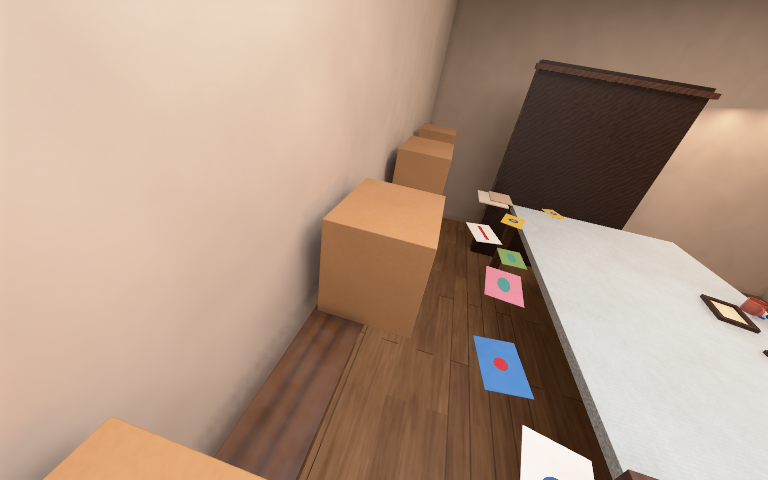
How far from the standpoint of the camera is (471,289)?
2584mm

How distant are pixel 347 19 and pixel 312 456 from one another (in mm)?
1648

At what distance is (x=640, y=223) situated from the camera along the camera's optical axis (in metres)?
3.315

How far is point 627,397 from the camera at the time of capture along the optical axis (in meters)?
0.962

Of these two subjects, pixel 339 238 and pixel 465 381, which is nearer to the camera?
pixel 339 238

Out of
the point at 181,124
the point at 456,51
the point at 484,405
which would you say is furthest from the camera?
the point at 456,51

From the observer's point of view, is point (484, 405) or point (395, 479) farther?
point (484, 405)

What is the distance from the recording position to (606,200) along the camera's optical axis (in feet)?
8.585

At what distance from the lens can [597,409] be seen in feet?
2.969

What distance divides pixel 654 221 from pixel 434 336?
3162 millimetres

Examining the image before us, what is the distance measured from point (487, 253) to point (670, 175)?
2.097 meters

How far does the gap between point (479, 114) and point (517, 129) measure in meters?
0.806

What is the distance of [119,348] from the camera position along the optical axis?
297mm

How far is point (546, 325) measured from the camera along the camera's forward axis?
2.329 meters

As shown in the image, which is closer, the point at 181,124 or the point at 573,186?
the point at 181,124

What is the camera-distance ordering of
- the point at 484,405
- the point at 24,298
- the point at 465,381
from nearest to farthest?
1. the point at 24,298
2. the point at 484,405
3. the point at 465,381

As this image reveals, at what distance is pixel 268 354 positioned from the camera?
0.659 metres

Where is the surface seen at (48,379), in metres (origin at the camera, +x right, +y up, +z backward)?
(-0.287, -0.119, -0.242)

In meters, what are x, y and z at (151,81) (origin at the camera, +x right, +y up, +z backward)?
(-0.213, 0.145, -0.259)

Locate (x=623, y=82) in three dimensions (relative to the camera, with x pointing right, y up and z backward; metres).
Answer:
(1.850, 1.216, -2.182)

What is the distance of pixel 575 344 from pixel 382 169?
111.7cm

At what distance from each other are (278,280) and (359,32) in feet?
2.029

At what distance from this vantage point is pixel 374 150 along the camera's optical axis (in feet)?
3.699
